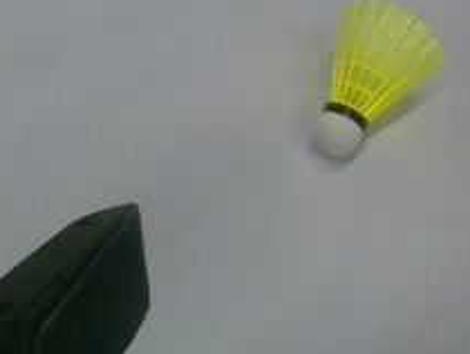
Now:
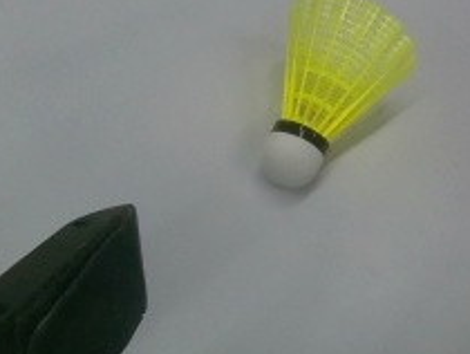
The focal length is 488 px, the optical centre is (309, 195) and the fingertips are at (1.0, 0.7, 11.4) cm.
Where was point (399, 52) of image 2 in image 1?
[427, 52]
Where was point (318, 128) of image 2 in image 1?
[360, 110]
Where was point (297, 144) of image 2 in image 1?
[343, 122]
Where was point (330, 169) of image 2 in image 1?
[367, 144]
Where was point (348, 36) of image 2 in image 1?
[387, 38]
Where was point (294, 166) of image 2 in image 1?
[340, 140]
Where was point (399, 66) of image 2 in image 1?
[426, 62]
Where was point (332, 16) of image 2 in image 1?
[375, 21]
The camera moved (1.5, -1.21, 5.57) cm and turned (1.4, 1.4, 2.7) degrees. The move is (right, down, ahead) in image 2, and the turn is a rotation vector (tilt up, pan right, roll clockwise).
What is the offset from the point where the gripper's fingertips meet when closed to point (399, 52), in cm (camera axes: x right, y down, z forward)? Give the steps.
In image 1: (427, 52)
Lens distortion: small
Without the rotation = (427, 52) rotated by (-1.4, -1.4, -2.7) degrees = (407, 61)
Shift in y = 61 - 52 = 9 px, too small to triangulate
Depth by eye: about 21.1 cm
Right of the camera = (x - centre x) * depth / focal length = (399 - 309) * 21.1 / 488 = 3.9 cm
Down from the camera = (y - centre y) * depth / focal length = (52 - 195) * 21.1 / 488 = -6.2 cm
Offset = (right, down, depth) - fingertips = (3.9, -6.2, 21.1) - (1.0, 0.7, 11.4) = (2.9, -6.9, 9.7) cm
Between the fingers? no
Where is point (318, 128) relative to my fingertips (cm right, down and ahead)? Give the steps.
In image 1: (360, 110)
Lens distortion: small
Without the rotation = (360, 110) rotated by (-1.4, -1.4, -2.7) degrees = (344, 120)
Shift in x = 344 - 318 = 26 px
Pixels from centre = 344 - 309 = 35 px
Depth = (focal length * move right - pixels from centre * move ahead) / shift = (488 * 1.5 - 35 * 5.57) / 26 = (732 - 194.95) / 26 = 537.05 / 26 = 20.7 cm
Right of the camera = (x - centre x) * depth / focal length = (318 - 309) * 20.7 / 488 = 0.4 cm
Down from the camera = (y - centre y) * depth / focal length = (128 - 195) * 20.7 / 488 = -2.8 cm
Offset = (right, down, depth) - fingertips = (0.4, -2.8, 20.7) - (1.0, 0.7, 11.4) = (-0.6, -3.5, 9.3) cm
Between the fingers? no
